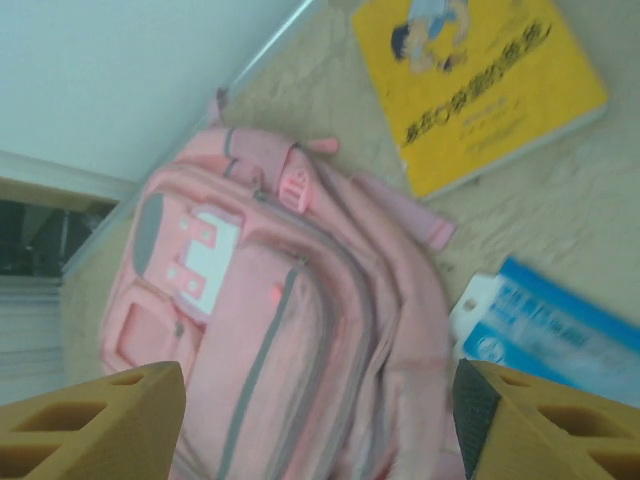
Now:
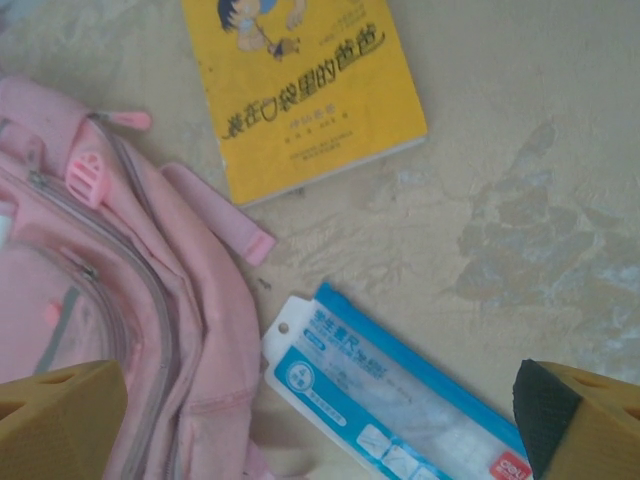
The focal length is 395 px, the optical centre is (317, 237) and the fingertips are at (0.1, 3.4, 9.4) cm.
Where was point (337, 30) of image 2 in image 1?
[502, 35]
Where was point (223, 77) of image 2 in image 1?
[399, 97]
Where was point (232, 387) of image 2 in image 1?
[428, 351]
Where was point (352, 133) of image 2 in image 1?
[526, 117]
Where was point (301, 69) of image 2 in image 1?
[470, 75]
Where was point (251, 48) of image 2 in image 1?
[422, 69]
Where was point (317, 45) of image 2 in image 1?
[483, 52]
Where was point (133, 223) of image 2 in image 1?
[332, 220]
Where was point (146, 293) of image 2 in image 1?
[347, 274]
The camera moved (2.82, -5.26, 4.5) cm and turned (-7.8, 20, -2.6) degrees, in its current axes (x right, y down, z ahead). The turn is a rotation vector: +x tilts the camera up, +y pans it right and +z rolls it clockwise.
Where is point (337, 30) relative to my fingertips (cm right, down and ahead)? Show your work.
Same point in image 1: (502, 35)
Lens distortion: small
With the camera's turn undone = (502, 35) rotated by (7.8, -20, 2.6) degrees = (369, -8)
Parallax in y = -8 - 30 = -38 px
Pixels from centre = -8 - 237 = -245 px
Depth = (focal length * move down - pixels from centre * move ahead) / parallax = (395 * (-5.26) - (-245) * 4.5) / (-38) = (-2077.7 - (-1102.5)) / (-38) = -975.2 / (-38) = 25.7 cm
Right of the camera = (x - centre x) * depth / focal length = (337 - 317) * 25.7 / 395 = 1.3 cm
Down from the camera = (y - centre y) * depth / focal length = (30 - 237) * 25.7 / 395 = -13.5 cm
Offset = (right, down, depth) - fingertips = (1.3, -13.5, 25.7) - (0.1, 3.4, 9.4) = (1.2, -16.9, 16.3) cm
Is that point where the fingertips would close? no
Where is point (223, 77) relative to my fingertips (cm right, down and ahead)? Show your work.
Same point in image 1: (399, 97)
Lens distortion: small
With the camera's turn undone = (399, 97) rotated by (7.8, -20, 2.6) degrees = (268, 36)
Parallax in x = 268 - 223 = 45 px
Pixels from centre = 268 - 317 = -49 px
Depth = (focal length * move right - pixels from centre * move ahead) / parallax = (395 * 2.82 - (-49) * 4.5) / 45 = (1113.9 - (-220.5)) / 45 = 1334.4 / 45 = 29.7 cm
Right of the camera = (x - centre x) * depth / focal length = (223 - 317) * 29.7 / 395 = -7.1 cm
Down from the camera = (y - centre y) * depth / focal length = (77 - 237) * 29.7 / 395 = -12.0 cm
Offset = (right, down, depth) - fingertips = (-7.1, -12.0, 29.7) - (0.1, 3.4, 9.4) = (-7.2, -15.4, 20.3) cm
Is that point where the fingertips would close? no
